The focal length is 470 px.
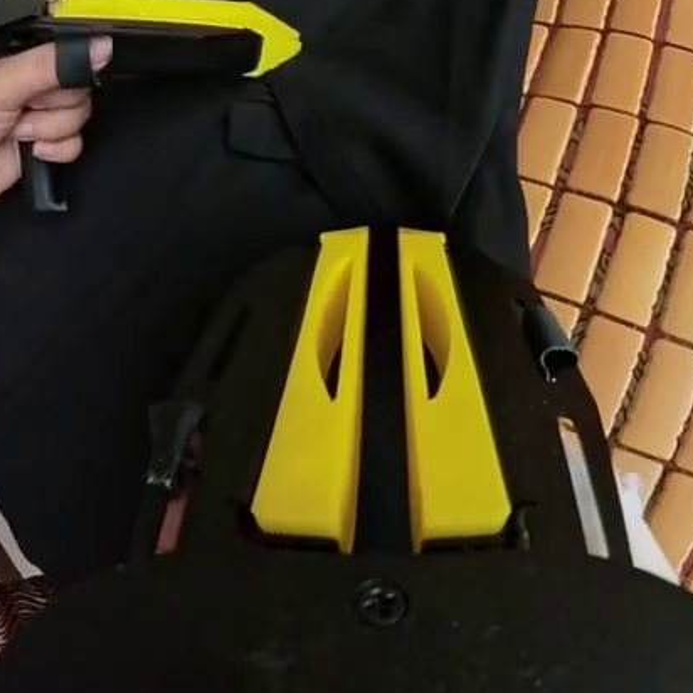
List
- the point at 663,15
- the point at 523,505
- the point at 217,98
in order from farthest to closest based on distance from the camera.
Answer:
the point at 217,98 → the point at 663,15 → the point at 523,505

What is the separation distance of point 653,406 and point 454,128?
12.9cm

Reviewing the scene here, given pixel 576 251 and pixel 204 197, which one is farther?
pixel 204 197

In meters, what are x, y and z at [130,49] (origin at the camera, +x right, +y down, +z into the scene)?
(-0.091, -0.113, 0.153)

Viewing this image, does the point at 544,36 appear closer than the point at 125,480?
Yes

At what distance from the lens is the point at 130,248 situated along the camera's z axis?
0.24 meters

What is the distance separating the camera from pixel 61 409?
268 millimetres

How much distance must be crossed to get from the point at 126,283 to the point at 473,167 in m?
0.19

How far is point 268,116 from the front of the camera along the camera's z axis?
0.686ft

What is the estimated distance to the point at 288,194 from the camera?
0.668 feet

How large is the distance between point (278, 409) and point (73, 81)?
0.552 ft

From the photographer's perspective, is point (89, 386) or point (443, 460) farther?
point (89, 386)

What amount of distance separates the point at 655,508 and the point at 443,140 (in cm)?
15.9

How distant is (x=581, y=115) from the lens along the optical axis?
0.15 m

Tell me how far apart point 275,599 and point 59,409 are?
274 millimetres

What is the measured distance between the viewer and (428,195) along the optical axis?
0.571ft

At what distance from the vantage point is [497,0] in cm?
16.3

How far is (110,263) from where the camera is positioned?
9.91 inches

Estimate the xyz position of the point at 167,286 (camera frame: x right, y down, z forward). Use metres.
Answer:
(-0.091, -0.027, 0.231)

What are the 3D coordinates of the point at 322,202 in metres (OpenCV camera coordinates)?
(-0.011, -0.061, 0.196)

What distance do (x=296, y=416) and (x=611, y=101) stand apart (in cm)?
16.8

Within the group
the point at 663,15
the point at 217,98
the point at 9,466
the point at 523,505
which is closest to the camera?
the point at 523,505

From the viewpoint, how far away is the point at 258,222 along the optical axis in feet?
0.69
